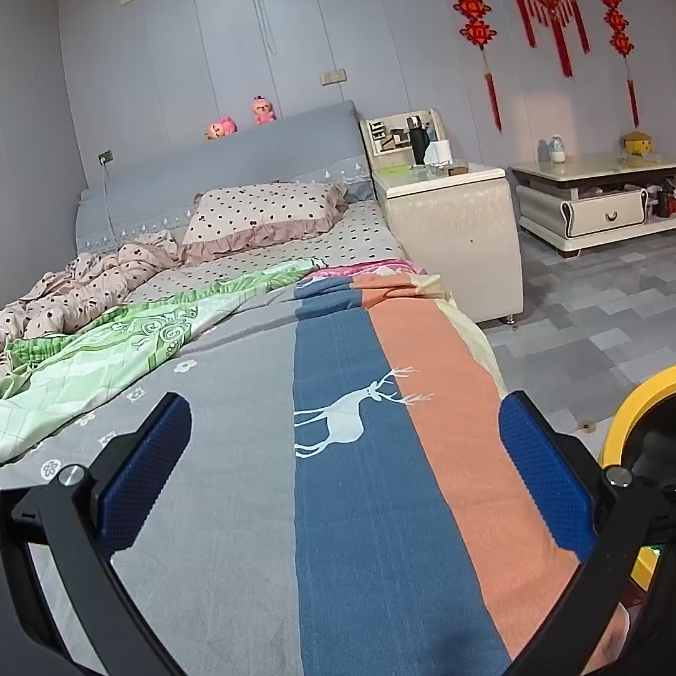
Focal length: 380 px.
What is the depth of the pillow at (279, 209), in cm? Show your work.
Physical span ≈ 79.8 cm
Edges: (186, 230), (343, 195)
Span in the image = √((343 - 186)² + (230 - 195)²) = 161 px
Distance = focal length · physical span / span in the image = 380 · 79.8 / 161 = 188.3 cm
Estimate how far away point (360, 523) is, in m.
0.28
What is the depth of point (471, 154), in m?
2.32
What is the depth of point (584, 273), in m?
1.66
